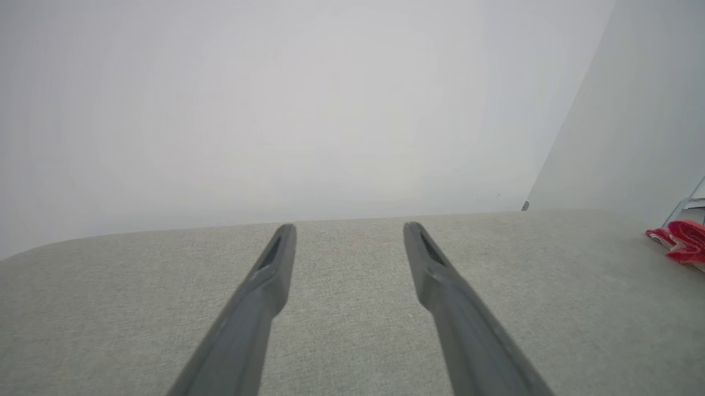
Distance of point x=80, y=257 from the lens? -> Maybe 29.6 centimeters.
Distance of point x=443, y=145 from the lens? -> Maybe 56.6 centimeters.
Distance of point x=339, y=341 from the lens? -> Maybe 22.4 centimeters.
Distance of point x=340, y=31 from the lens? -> Maybe 40.8 centimeters.
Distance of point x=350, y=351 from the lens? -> Maybe 21.7 centimeters.
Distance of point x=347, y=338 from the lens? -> Maybe 22.7 centimeters.
